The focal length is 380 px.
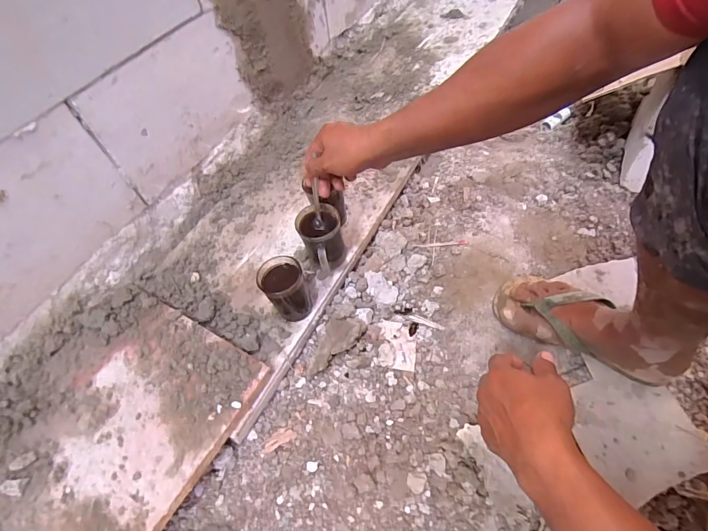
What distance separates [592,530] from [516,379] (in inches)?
5.17

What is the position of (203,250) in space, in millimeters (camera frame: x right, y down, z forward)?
(-268, -26, 676)

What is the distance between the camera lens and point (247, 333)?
0.578 metres

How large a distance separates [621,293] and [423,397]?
383 mm

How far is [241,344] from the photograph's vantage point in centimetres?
56.4

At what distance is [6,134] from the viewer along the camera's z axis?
1.511ft

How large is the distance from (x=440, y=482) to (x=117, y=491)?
15.70 inches

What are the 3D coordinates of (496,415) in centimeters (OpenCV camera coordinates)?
(13.0, 13.7, 34.5)

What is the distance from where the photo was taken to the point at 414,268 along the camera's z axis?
0.665 m

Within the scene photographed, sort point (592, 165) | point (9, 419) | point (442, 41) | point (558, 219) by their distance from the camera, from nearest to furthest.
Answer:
point (9, 419)
point (558, 219)
point (592, 165)
point (442, 41)

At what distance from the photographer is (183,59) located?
2.007ft

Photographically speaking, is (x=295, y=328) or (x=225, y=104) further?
(x=225, y=104)

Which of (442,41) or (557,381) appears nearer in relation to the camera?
(557,381)

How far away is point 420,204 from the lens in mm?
738

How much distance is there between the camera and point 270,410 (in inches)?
21.78

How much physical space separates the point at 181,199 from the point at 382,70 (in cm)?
57.9

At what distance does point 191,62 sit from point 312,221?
13.36 inches

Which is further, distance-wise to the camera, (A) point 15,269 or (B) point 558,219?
(B) point 558,219

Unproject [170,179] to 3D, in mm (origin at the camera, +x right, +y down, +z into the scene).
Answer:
(-328, -154, 677)

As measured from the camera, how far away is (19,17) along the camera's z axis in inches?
16.89

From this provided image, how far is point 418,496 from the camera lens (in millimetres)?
498

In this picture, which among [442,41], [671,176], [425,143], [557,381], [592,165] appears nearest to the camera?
[671,176]

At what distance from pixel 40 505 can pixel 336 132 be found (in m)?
0.570
